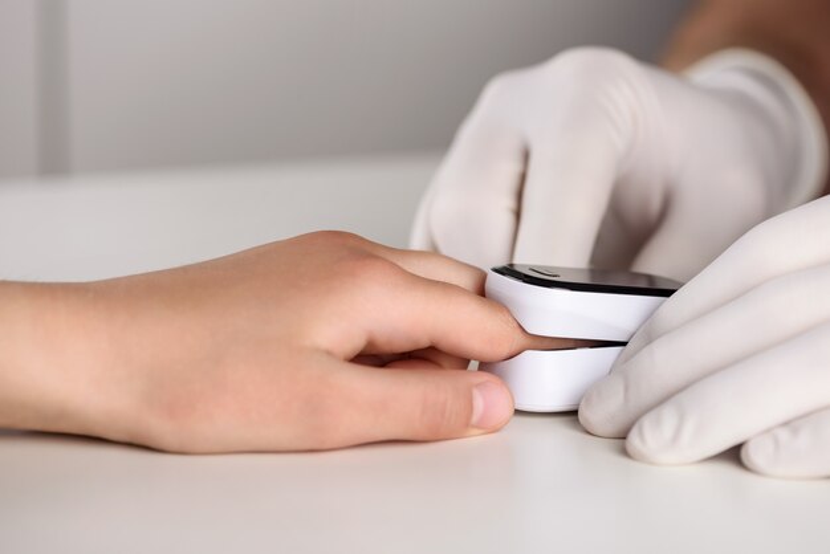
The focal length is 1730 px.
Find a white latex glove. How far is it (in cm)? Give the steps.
Pixel: (622, 163)
Edges: (427, 195), (821, 131)
Apparent span = sqrt((821 - 427)^2 + (195 - 131)^2) = 399 px
Physical span: about 14.6 cm
Distance = focal length * physical span / apparent span = 1730 * 14.6 / 399 = 63.3 cm
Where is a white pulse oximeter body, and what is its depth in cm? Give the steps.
Pixel: (569, 320)
Edges: (500, 375), (646, 275)
Apparent span = sqrt((646 - 500)^2 + (375 - 275)^2) = 177 px
Physical span: about 4.9 cm
Distance = focal length * physical span / apparent span = 1730 * 4.9 / 177 = 47.9 cm
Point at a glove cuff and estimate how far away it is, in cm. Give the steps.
Pixel: (792, 111)
Edges: (728, 49), (825, 179)
Apparent span = sqrt((825 - 728)^2 + (179 - 49)^2) = 162 px
Physical span: about 7.1 cm
Distance = focal length * physical span / apparent span = 1730 * 7.1 / 162 = 75.8 cm
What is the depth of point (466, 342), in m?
0.468
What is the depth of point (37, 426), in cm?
45.6
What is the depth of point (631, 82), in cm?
63.9
